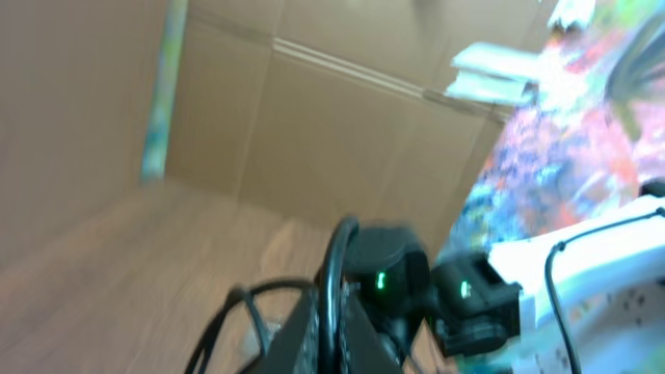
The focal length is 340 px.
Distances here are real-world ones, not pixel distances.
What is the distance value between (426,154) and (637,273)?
583 mm

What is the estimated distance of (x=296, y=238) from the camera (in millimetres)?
872

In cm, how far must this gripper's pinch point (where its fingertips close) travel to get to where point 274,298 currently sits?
60.1

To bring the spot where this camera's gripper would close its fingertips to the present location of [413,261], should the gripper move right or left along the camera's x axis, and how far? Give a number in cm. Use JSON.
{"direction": "right", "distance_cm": 6.5}

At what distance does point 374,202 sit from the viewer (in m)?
0.924

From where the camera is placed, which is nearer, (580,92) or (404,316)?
(404,316)

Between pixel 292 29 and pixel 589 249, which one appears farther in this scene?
pixel 292 29

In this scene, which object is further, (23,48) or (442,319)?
(23,48)

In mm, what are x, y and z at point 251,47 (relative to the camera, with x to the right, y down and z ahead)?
(-195, -334, 803)

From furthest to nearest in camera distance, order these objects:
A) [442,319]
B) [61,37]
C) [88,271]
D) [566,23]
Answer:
[566,23] > [88,271] > [61,37] > [442,319]

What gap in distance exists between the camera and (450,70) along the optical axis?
79.3 cm

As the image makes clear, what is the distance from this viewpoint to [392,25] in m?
0.766

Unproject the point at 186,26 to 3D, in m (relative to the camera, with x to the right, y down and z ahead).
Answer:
(-0.350, -0.383, 0.799)

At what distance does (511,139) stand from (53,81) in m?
0.957

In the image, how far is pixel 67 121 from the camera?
1.865 ft

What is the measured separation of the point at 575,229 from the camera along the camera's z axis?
1.077 feet

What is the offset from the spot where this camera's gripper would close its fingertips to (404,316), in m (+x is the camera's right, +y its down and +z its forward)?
(0.061, 0.075, 0.189)

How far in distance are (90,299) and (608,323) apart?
2.282ft

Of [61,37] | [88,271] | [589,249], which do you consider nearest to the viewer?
[589,249]

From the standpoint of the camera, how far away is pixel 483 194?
0.925 metres

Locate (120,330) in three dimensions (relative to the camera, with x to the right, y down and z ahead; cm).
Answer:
(-31.5, 21.2, 49.4)

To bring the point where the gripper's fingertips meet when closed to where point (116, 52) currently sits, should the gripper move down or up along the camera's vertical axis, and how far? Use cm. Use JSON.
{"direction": "up", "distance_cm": 28.9}

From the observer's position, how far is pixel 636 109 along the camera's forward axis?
0.814 meters

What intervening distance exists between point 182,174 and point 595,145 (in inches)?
43.17

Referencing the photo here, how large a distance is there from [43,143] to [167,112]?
363mm

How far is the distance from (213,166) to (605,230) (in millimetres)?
848

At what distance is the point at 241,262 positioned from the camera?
28.30 inches
